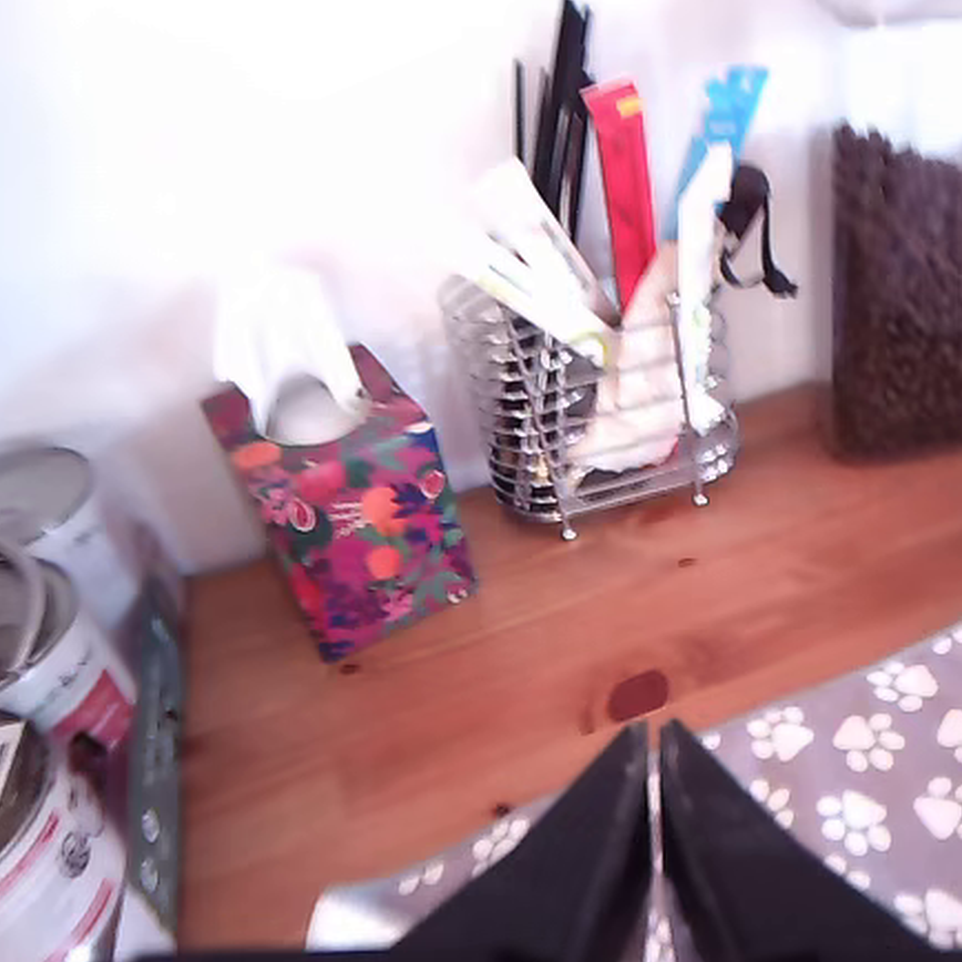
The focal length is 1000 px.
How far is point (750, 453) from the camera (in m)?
0.665
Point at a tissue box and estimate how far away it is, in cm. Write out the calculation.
Location: (360, 513)
Opposite edges: (268, 530), (437, 448)
Apparent size = √((437 - 268)² + (530 - 448)²) = 188 px
Actual size ≈ 9.3 cm
Distance = focal length × actual size / apparent size = 1000 × 9.3 / 188 = 49.5 cm
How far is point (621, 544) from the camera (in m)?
0.609
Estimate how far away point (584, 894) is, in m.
0.088
